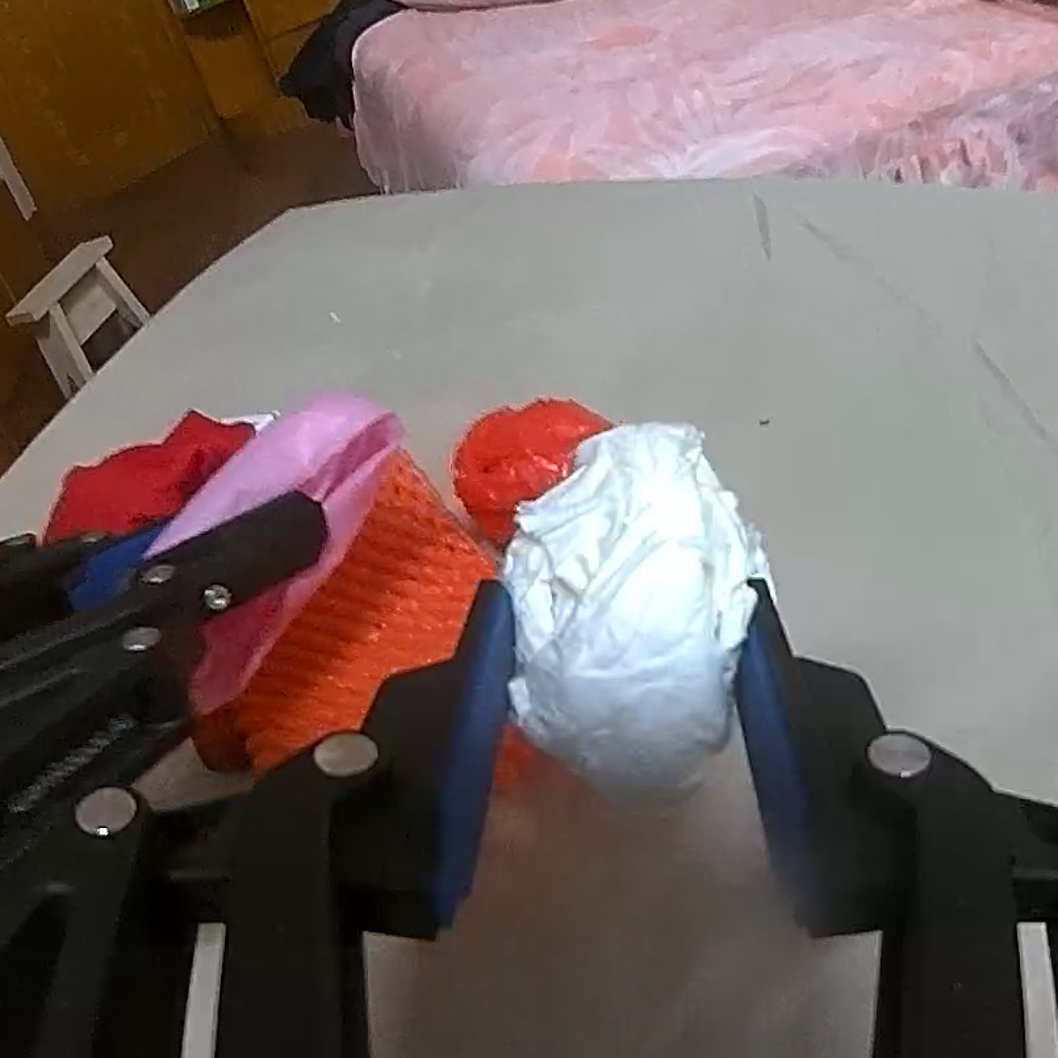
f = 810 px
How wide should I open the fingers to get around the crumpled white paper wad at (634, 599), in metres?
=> About 0.038 m.
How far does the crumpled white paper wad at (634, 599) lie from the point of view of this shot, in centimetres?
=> Roughly 10.5 cm.
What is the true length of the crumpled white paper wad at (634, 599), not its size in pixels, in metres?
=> I'd guess 0.054 m.
